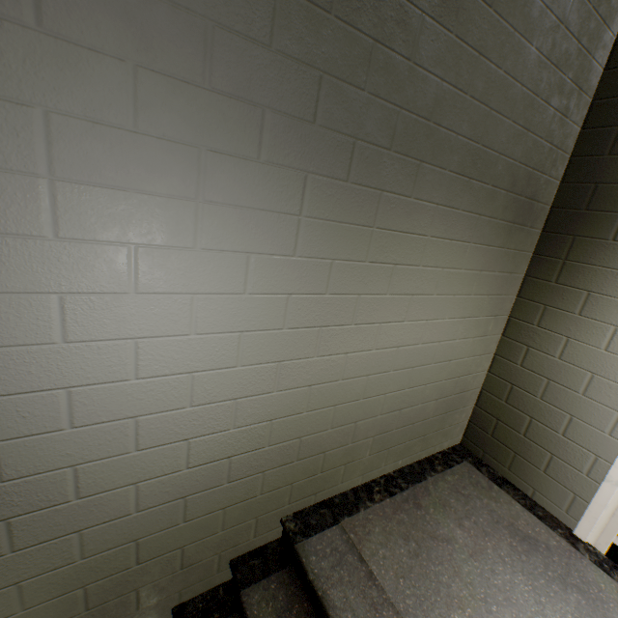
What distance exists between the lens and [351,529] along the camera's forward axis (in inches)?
74.1

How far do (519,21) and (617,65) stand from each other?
3.25 ft

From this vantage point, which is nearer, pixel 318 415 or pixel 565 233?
pixel 318 415

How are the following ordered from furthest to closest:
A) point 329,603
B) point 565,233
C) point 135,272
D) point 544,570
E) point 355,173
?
point 565,233 → point 544,570 → point 329,603 → point 355,173 → point 135,272

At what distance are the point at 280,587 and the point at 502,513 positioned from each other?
1.60 meters

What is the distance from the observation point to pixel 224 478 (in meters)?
1.54

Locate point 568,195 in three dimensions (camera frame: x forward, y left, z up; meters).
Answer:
(2.12, -1.78, 0.78)

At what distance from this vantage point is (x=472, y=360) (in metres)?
2.42

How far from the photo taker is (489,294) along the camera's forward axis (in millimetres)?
2205

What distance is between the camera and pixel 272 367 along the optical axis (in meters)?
1.45

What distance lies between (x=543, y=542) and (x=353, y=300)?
2082mm

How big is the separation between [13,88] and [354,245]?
1190 millimetres

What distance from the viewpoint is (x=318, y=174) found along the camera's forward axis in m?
1.23

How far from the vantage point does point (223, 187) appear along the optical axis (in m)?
1.07

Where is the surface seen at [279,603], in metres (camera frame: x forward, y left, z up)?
(1.62, 0.15, -1.54)

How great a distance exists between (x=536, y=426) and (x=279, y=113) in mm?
2688

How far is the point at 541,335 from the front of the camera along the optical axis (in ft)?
7.47

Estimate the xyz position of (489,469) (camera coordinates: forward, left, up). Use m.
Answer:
(2.57, -1.50, -1.34)

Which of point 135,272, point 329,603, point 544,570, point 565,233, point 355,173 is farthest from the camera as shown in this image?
point 565,233

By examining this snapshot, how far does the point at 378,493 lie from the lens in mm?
2160

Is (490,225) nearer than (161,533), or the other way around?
(161,533)

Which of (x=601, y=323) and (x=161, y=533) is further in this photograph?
(x=601, y=323)

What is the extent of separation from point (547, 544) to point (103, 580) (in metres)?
2.57
